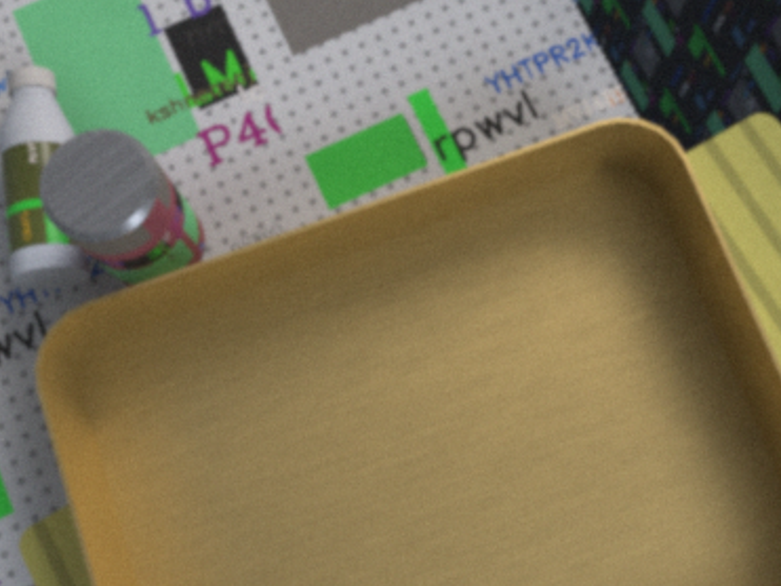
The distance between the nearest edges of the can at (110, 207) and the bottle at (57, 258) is 0.3 in.
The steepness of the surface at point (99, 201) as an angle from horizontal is 0 degrees.
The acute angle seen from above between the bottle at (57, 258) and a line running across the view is 80 degrees.
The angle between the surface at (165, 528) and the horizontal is 0 degrees.
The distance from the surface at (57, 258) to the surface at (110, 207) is 3.8 in.
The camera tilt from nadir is 14 degrees.
